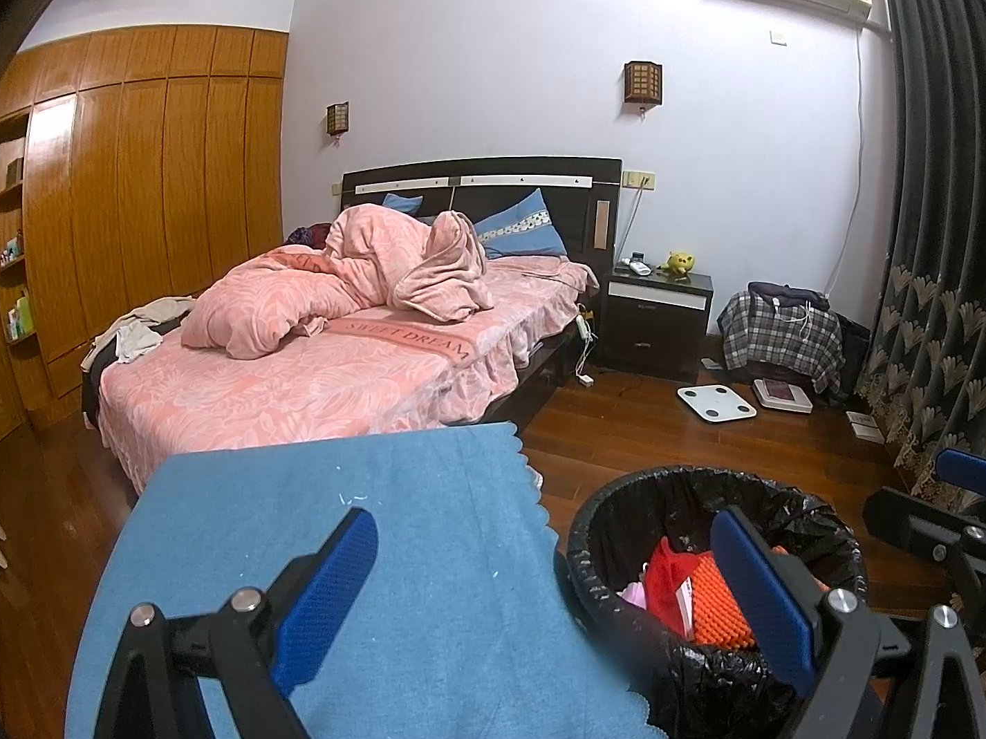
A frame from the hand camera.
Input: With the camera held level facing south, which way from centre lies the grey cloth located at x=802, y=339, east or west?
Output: west
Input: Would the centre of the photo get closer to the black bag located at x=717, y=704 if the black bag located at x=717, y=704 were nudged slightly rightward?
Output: no
